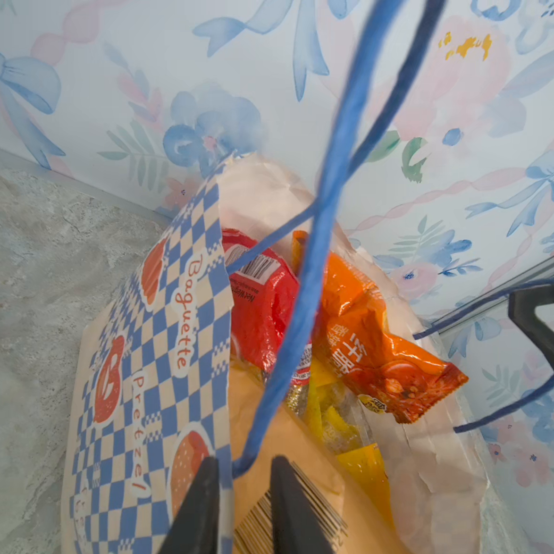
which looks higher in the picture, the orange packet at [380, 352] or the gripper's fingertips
In the picture, the orange packet at [380, 352] appears higher than the gripper's fingertips.
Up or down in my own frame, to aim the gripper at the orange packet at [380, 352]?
Move down.
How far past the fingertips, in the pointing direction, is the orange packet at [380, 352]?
4.5 inches or so.
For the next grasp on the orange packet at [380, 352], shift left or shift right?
Looks like right.
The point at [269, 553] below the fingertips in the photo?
Yes.
